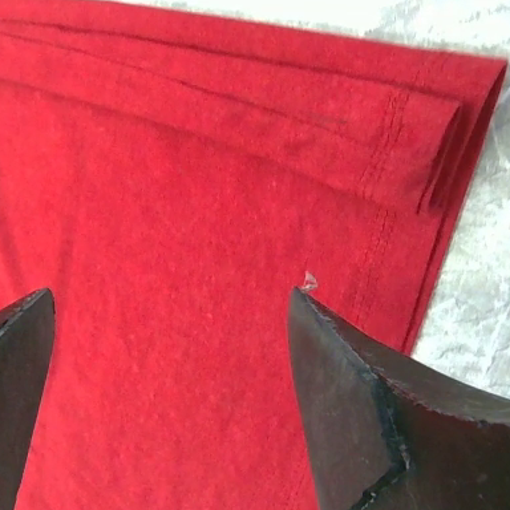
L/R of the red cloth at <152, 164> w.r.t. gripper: left
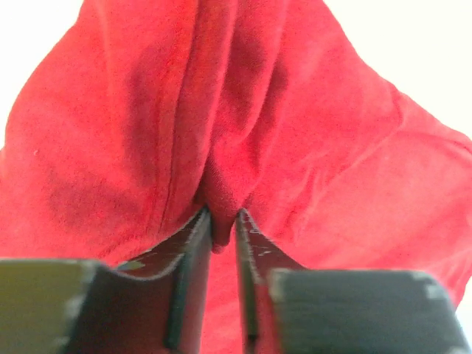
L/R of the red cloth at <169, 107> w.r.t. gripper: left
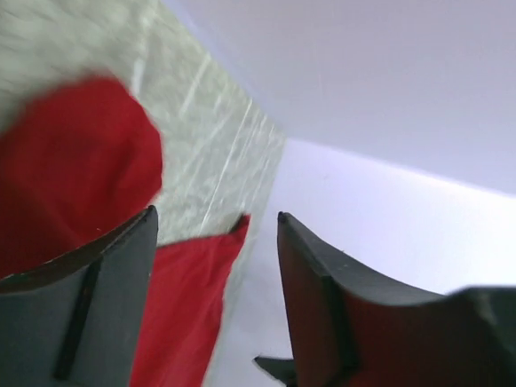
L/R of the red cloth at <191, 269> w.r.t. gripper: left
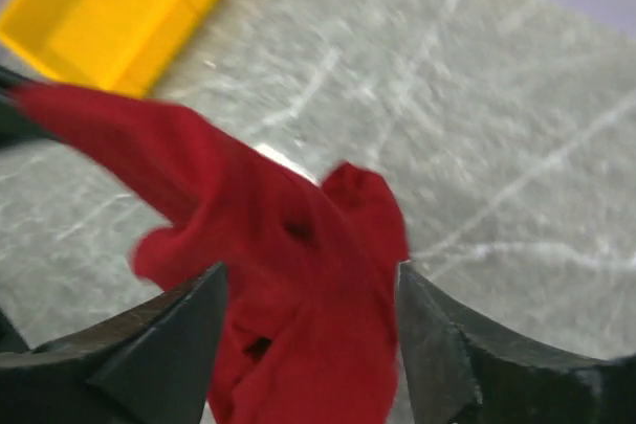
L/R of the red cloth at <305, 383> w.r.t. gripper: left
